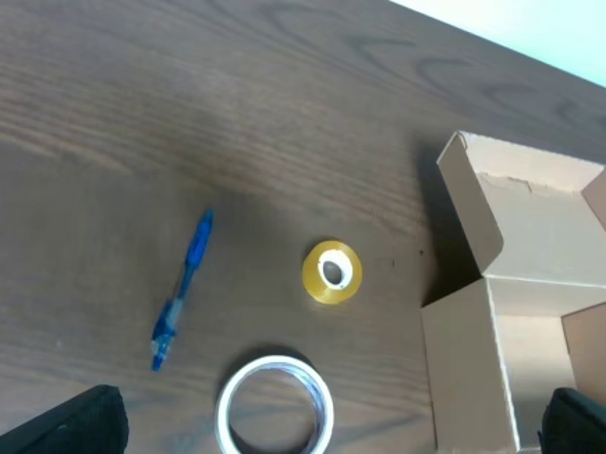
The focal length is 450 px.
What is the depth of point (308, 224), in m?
0.442
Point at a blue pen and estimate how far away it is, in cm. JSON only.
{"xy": [165, 329], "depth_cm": 35.2}
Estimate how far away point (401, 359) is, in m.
0.426
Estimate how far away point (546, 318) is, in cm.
50.6
